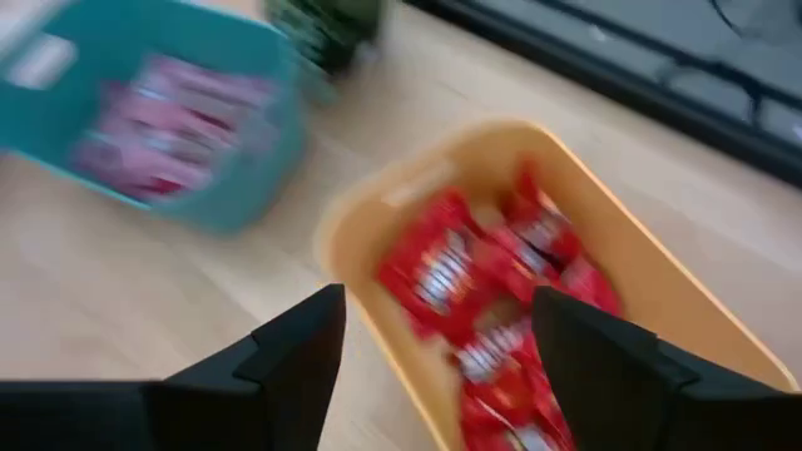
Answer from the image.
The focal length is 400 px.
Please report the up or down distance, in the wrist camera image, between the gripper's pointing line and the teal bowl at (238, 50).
7.5cm up relative to the gripper axis.
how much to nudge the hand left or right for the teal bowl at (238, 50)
I'd say 13.7cm left.
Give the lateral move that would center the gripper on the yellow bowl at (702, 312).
That's 13.0cm right.
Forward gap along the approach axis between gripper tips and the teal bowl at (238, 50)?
23.5cm along the approach axis.
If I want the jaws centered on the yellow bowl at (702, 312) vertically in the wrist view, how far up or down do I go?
Should be 4.8cm down.
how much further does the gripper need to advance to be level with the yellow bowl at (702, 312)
Approximately 6.7cm.
